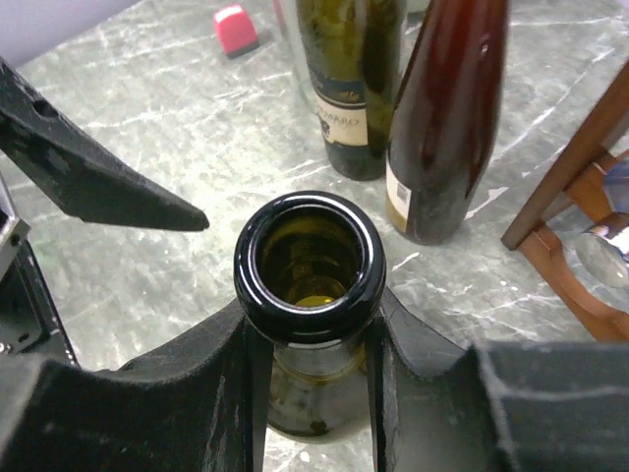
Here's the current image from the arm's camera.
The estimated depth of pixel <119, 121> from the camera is 0.509 m.
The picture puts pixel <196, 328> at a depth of 0.098 m.
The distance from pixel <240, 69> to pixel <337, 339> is 0.478 m.
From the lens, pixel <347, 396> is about 0.146 m away.
